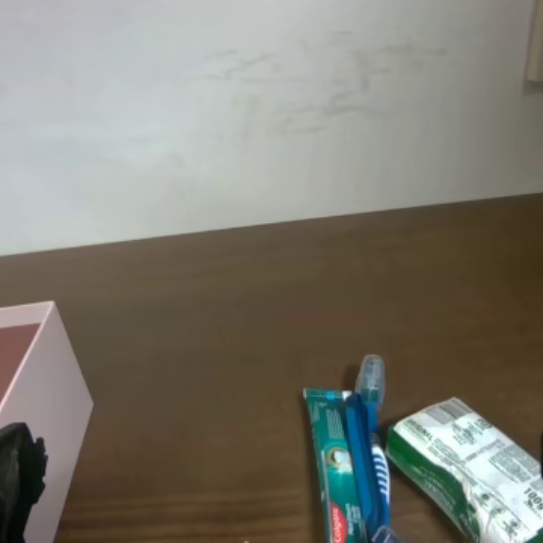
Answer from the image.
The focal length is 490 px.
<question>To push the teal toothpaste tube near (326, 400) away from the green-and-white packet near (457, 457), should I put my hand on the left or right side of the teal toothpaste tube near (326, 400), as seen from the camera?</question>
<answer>right</answer>
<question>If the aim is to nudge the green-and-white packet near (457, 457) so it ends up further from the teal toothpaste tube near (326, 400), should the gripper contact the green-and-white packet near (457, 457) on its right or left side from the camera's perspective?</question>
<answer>left</answer>
